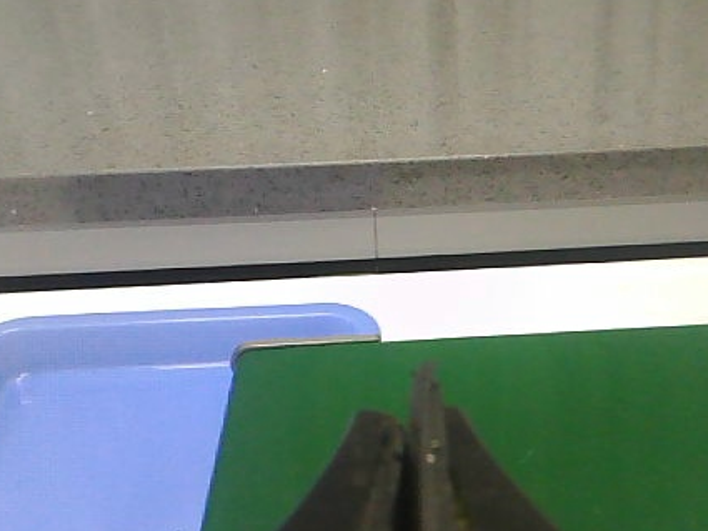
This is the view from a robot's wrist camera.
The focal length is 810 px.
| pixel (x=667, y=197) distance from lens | 0.589 meters |
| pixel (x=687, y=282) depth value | 0.582 meters |
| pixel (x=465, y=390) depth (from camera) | 0.403 meters |
